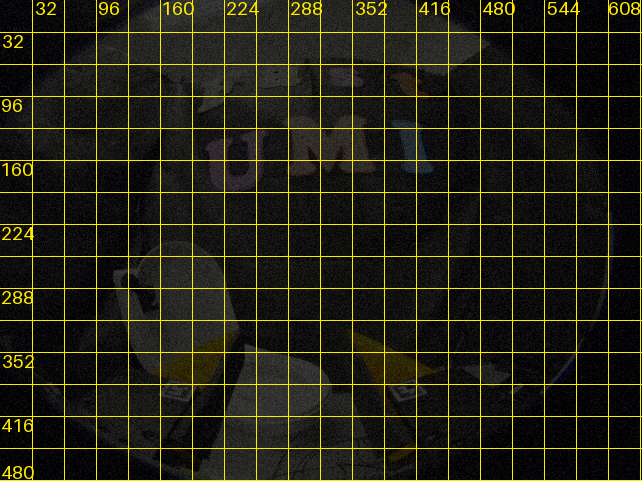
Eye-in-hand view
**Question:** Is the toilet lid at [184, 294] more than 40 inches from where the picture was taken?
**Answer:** Nope.

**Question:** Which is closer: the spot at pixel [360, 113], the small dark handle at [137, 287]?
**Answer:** The small dark handle at [137, 287].

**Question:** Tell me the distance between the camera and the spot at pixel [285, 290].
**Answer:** 31.5 inches.

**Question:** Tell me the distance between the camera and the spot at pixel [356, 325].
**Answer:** 31.6 inches.

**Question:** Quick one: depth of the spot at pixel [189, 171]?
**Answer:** 31.7 inches.

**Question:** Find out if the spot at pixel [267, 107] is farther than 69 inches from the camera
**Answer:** Nope.

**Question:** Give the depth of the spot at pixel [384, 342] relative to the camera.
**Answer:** 31.5 inches.

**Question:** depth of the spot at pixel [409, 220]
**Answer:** 31.4 inches.

